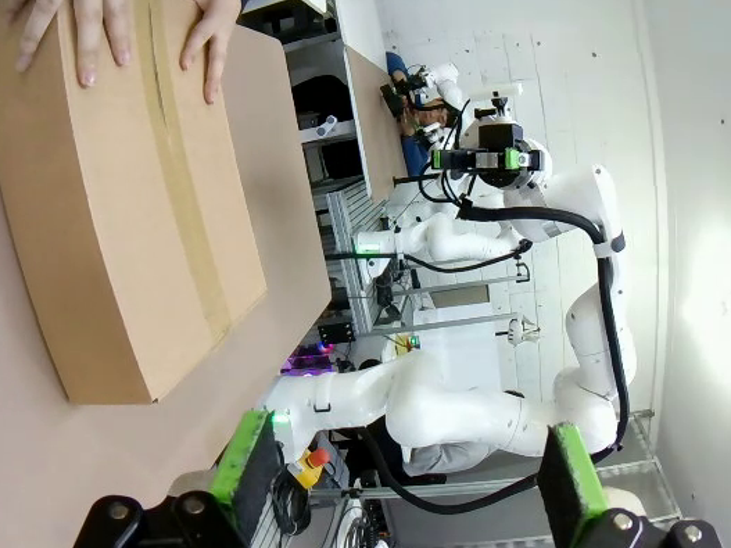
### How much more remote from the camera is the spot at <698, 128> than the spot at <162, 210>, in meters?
2.05 meters

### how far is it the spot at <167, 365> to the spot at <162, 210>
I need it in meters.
0.13 meters

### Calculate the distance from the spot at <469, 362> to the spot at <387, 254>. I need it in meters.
0.59 meters

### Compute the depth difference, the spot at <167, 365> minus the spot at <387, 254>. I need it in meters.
-1.63 meters

